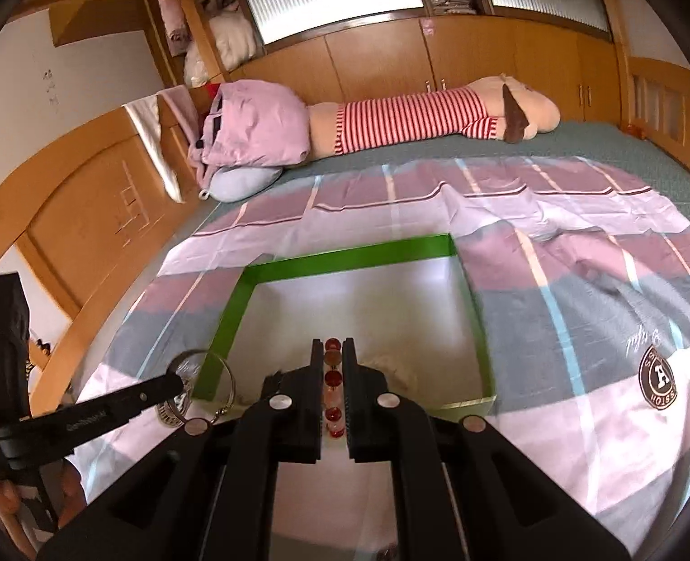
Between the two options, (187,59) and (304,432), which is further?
(187,59)

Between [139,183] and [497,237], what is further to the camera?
[139,183]

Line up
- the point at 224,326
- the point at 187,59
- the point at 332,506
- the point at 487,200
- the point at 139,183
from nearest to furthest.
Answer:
the point at 332,506
the point at 224,326
the point at 487,200
the point at 139,183
the point at 187,59

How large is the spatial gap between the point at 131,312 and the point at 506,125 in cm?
116.9

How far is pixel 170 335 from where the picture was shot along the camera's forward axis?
1.373ft

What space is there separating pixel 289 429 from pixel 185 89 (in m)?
1.064

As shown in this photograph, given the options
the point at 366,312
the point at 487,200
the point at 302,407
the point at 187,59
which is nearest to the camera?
the point at 302,407

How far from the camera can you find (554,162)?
517 millimetres

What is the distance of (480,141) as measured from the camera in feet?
2.362

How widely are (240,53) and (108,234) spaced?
0.928m

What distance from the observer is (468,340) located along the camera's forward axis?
26.9 cm

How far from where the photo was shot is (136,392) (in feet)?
0.414

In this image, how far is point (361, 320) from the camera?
0.345m

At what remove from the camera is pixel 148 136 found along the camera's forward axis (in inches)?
22.48

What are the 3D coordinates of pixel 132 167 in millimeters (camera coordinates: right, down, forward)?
(-578, -311, 551)

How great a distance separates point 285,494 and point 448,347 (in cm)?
22.8

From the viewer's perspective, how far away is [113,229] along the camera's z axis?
1.663ft

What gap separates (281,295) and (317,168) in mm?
574

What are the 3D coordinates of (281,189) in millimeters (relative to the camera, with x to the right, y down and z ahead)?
(-179, -257, 742)

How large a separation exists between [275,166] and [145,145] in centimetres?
42.1

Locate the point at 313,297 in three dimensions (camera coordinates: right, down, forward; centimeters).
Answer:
(-4.5, 2.5, 39.5)

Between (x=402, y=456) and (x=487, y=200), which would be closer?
(x=402, y=456)

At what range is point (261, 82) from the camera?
86.4cm
